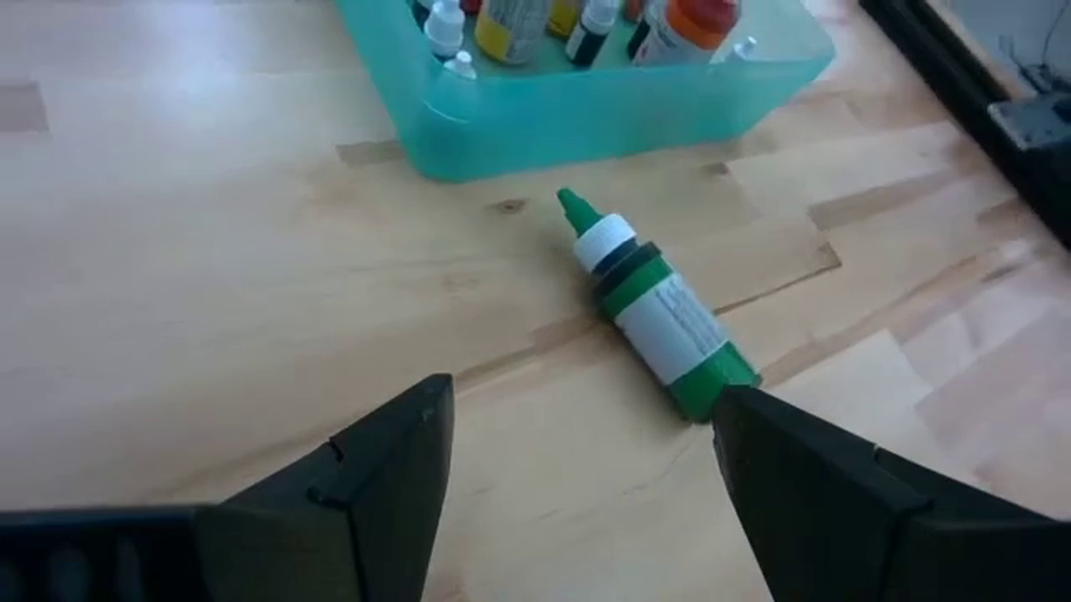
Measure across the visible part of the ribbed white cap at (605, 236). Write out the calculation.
Real size ≈ 2.6 cm
Edges: (579, 259), (625, 221)
Apparent size = √((625 - 579)² + (259 - 221)²) = 60 px
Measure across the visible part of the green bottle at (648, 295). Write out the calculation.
Real size ≈ 3.4 cm
Edges: (615, 321), (679, 272)
Apparent size = √((679 - 615)² + (321 - 272)²) = 81 px
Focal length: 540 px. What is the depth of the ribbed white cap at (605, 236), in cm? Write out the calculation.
Depth = focal length · real size / apparent size = 540 · 2.6 / 60 = 23.4 cm
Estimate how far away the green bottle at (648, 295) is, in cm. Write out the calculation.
Depth = focal length · real size / apparent size = 540 · 3.4 / 81 = 22.7 cm
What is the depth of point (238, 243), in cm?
20.1
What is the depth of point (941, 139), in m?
0.468
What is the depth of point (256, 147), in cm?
22.1
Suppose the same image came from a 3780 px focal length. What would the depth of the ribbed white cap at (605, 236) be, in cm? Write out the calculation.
Depth = focal length · real size / apparent size = 3780 · 2.6 / 60 = 163.8 cm
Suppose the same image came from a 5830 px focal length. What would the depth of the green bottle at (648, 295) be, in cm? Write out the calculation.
Depth = focal length · real size / apparent size = 5830 · 3.4 / 81 = 244.7 cm
